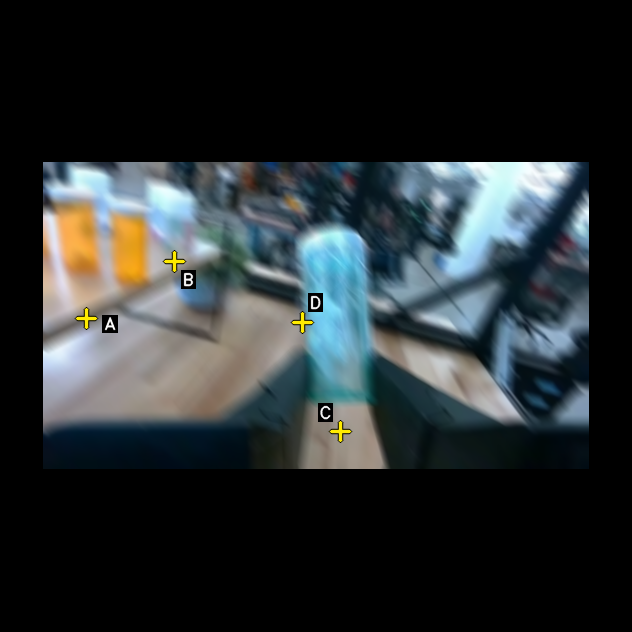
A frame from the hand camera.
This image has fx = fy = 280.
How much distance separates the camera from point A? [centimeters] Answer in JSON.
{"result_cm": 18.2}
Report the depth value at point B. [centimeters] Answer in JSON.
{"result_cm": 29.1}
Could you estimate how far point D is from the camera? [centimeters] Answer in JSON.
{"result_cm": 56.2}
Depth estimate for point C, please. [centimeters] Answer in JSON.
{"result_cm": 33.5}
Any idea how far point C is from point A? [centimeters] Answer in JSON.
{"result_cm": 27.4}
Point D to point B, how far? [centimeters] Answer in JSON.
{"result_cm": 30.5}
